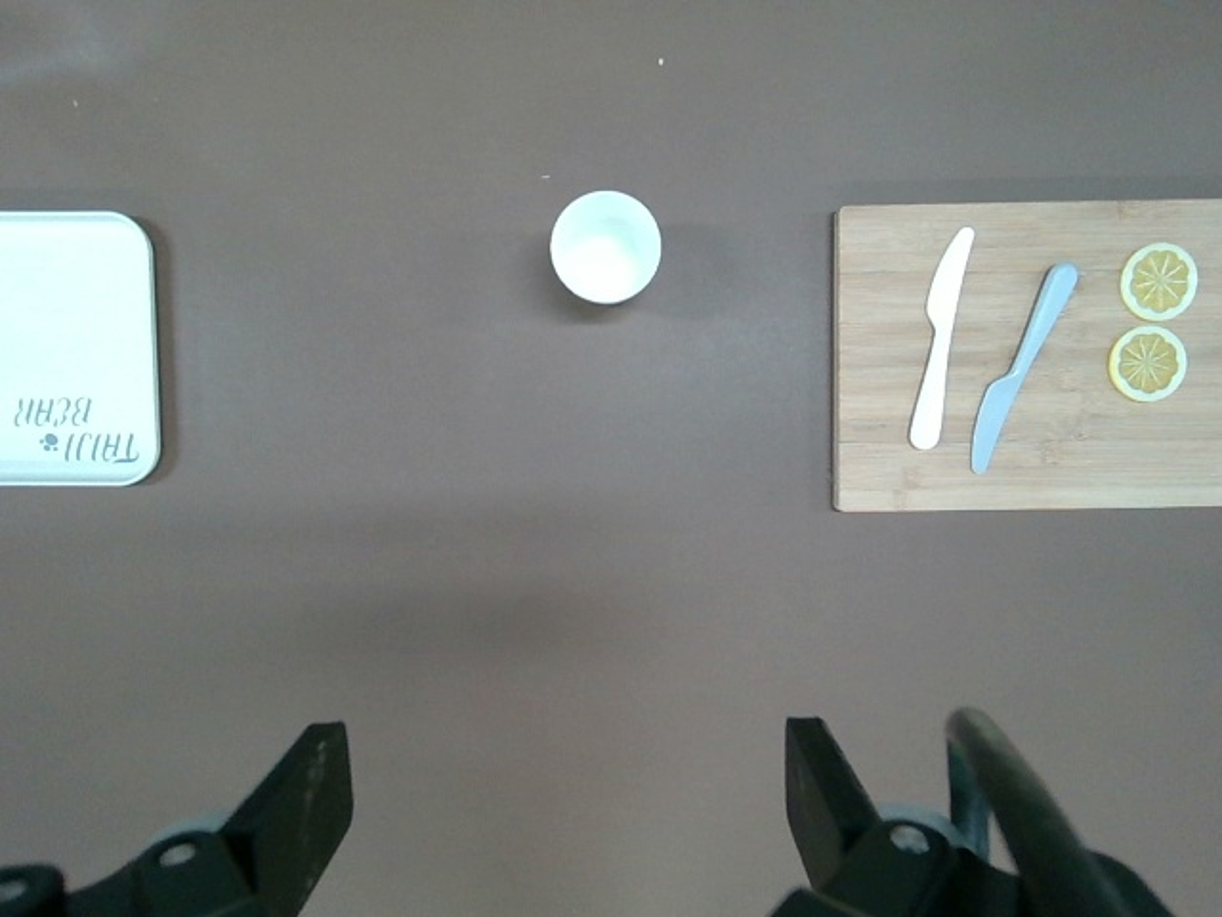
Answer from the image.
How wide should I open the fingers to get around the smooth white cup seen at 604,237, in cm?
Around 8 centimetres, I'd say.
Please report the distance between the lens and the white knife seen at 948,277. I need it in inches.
22 inches from the camera.
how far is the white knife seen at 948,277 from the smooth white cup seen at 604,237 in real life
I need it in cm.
Just about 27 centimetres.
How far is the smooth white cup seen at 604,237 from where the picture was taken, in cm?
Roughly 56 centimetres from the viewpoint.
